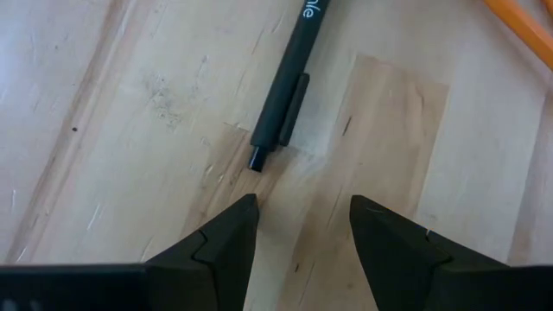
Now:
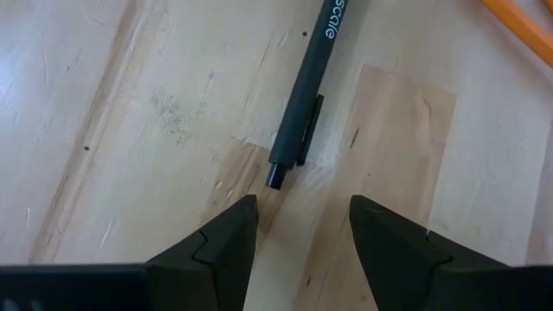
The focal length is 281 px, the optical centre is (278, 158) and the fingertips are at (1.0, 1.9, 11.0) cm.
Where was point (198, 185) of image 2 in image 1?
[188, 169]
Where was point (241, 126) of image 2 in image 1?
[233, 111]
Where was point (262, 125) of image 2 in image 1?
[253, 111]
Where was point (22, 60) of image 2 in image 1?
[6, 36]
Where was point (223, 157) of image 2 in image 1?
[214, 142]
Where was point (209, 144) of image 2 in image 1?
[200, 129]
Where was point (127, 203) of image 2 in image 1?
[115, 187]
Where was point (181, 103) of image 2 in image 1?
[173, 86]
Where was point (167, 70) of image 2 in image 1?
[158, 52]
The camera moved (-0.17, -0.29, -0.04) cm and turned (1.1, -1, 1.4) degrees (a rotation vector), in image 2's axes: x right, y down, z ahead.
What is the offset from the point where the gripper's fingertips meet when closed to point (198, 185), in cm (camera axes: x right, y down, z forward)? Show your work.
In image 1: (188, 169)
Lens distortion: small
With the camera's turn undone = (188, 169) rotated by (-1.1, 1, -1.4) degrees = (194, 176)
Shift in y = 176 − 185 = -9 px, too small to triangulate
Depth ≈ 11.0 cm
Right of the camera = (x − centre x) × depth / focal length = (198 − 278) × 11.0 / 281 = -3.1 cm
Down from the camera = (y − centre y) × depth / focal length = (185 − 158) × 11.0 / 281 = 1.1 cm
From the fingertips = (right, down, depth) − fingertips = (-3.1, 1.1, 11.0) − (1.0, 1.9, 11.0) = (-4.1, -0.8, 0.0) cm
Would the fingertips close on that exact spot? maybe
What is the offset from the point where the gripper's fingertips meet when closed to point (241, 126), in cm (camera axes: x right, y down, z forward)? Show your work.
In image 1: (233, 111)
Lens distortion: small
With the camera's turn undone = (233, 111) rotated by (-1.1, 1, -1.4) degrees = (237, 118)
Shift in y = 118 − 126 = -8 px, too small to triangulate
Depth ≈ 11.3 cm
Right of the camera = (x − centre x) × depth / focal length = (241 − 278) × 11.3 / 281 = -1.5 cm
Down from the camera = (y − centre y) × depth / focal length = (126 − 158) × 11.3 / 281 = -1.3 cm
From the fingertips = (right, down, depth) − fingertips = (-1.5, -1.3, 11.3) − (1.0, 1.9, 11.0) = (-2.5, -3.2, 0.3) cm
Would the fingertips close on that exact spot? no
